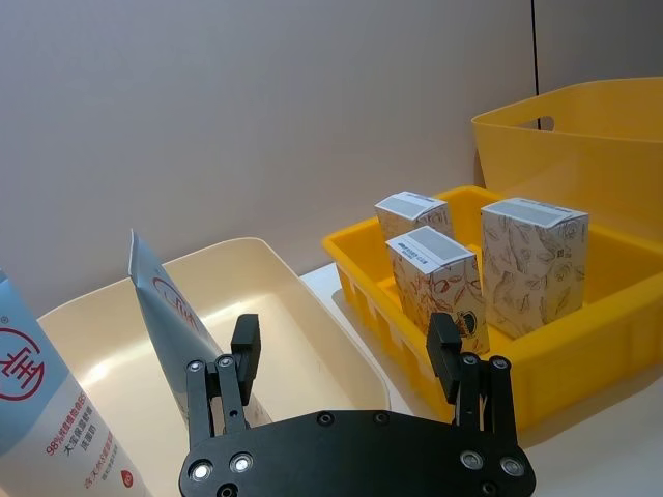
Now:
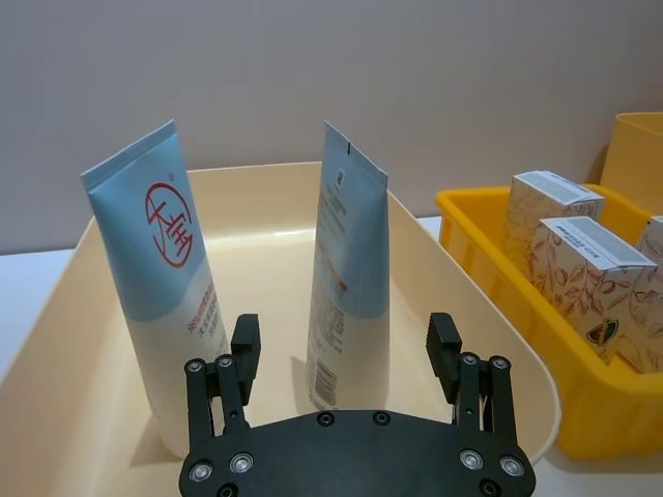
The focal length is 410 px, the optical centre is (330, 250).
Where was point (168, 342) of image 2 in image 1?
[25, 472]
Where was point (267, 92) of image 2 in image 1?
[148, 200]
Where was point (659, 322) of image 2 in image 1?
[520, 298]
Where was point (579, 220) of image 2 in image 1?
[419, 231]
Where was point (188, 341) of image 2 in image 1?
[50, 463]
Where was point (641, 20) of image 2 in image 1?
[455, 41]
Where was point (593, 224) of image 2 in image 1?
[430, 231]
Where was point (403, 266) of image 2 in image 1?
[304, 317]
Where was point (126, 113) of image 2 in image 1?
[23, 258]
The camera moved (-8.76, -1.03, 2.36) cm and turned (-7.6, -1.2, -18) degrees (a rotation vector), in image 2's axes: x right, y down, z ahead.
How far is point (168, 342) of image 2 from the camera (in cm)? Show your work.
In image 1: (25, 472)
Lens distortion: small
Corrected for the turn = (25, 472) rotated by (7.6, 1.2, 18) degrees = (9, 309)
Disparity in x = 9 − 168 = -159 px
Pixels from centre = 9 − 330 = -321 px
Depth = (focal length × move right − pixels from centre × move ahead) ÷ disparity = (410 × (-8.76) − (-321) × 2.36) ÷ (-159) = (-3591.6 − (-757.56)) ÷ (-159) = -2834.04 ÷ (-159) = 17.8 cm
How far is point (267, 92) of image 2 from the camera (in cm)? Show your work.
In image 1: (148, 200)
Lens distortion: small
Corrected for the turn = (148, 200) rotated by (7.6, 1.2, 18) degrees = (186, 91)
Disparity in x = 186 − 267 = -81 px
Pixels from centre = 186 − 330 = -144 px
Depth = (focal length × move right − pixels from centre × move ahead) ÷ disparity = (410 × (-8.76) − (-144) × 2.36) ÷ (-81) = (-3591.6 − (-339.84)) ÷ (-81) = -3251.76 ÷ (-81) = 40.1 cm
